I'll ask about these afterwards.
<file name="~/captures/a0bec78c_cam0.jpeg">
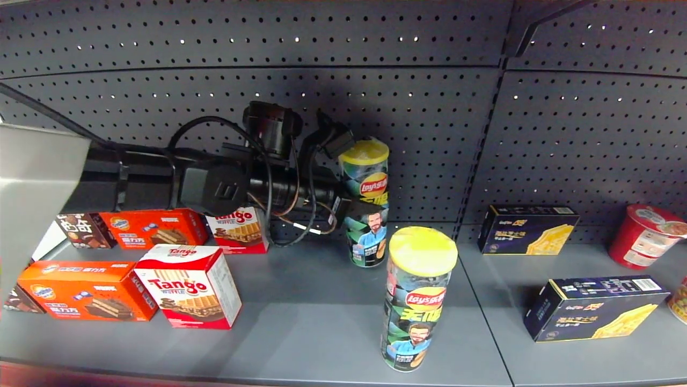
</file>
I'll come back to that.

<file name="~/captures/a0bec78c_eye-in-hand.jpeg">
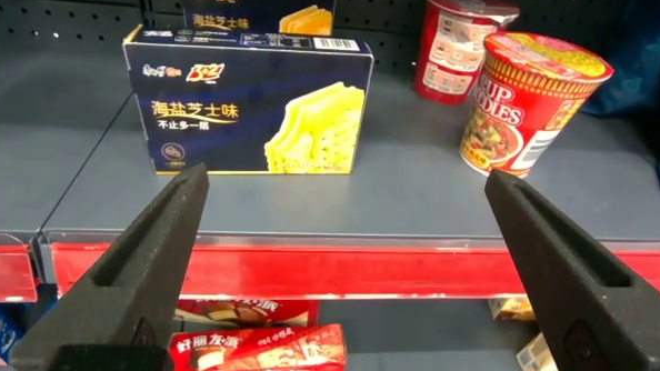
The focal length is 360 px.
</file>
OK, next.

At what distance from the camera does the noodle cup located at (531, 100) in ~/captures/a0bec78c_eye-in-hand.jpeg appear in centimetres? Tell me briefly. 27.2 cm, roughly.
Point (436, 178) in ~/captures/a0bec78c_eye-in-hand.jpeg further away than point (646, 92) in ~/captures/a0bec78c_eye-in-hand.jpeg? no
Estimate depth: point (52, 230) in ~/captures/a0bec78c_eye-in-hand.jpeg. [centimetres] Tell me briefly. Depth: 23.1 cm.
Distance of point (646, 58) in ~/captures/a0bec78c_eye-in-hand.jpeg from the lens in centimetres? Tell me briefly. Roughly 41.1 cm.
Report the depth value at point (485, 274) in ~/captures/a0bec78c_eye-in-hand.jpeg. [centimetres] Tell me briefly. I'd say 27.1 cm.
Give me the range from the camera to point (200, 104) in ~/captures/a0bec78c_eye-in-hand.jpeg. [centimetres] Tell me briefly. Point (200, 104) in ~/captures/a0bec78c_eye-in-hand.jpeg sits about 24.4 cm away.
